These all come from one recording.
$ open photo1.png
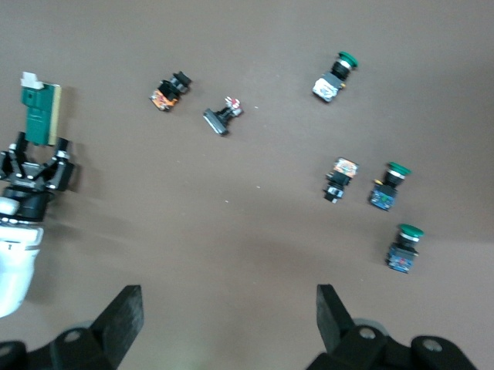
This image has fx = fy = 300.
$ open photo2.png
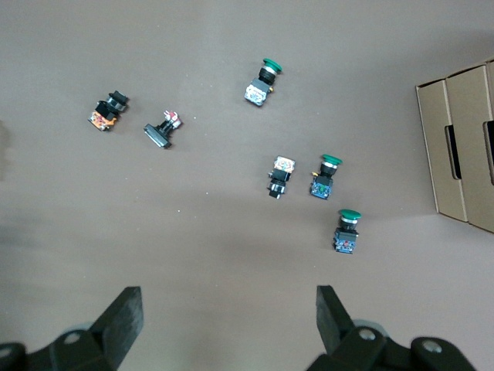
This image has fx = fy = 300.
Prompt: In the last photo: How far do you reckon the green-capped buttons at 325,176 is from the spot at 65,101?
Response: They're about 52.3 centimetres apart.

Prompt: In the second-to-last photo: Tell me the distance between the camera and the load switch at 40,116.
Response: Its depth is about 58.8 centimetres.

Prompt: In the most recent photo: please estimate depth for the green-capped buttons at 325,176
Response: 55.7 centimetres from the camera.

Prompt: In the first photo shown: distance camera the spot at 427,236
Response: 52.3 centimetres.

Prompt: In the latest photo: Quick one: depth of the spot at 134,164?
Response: Estimated at 58.8 centimetres.

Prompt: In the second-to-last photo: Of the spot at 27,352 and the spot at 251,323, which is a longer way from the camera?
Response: Farther: the spot at 251,323

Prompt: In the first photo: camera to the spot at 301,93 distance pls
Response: The spot at 301,93 sits about 52.8 centimetres away.

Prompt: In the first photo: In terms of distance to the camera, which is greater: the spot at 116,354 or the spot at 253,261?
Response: Probably the spot at 253,261.

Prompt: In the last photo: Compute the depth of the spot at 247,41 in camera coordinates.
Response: Approximately 54.8 centimetres.

